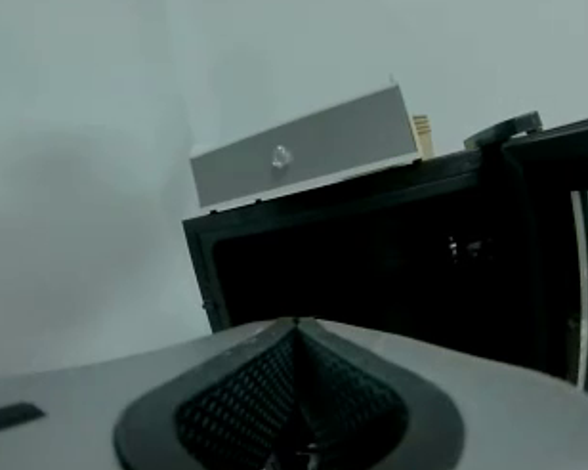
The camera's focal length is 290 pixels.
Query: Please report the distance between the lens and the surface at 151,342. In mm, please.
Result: 626
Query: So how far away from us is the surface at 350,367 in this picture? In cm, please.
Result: 8.3
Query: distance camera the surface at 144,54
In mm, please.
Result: 672
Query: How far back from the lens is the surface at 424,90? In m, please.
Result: 0.493
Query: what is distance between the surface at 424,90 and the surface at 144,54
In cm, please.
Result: 75.9
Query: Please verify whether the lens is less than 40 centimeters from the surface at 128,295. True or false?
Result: False.
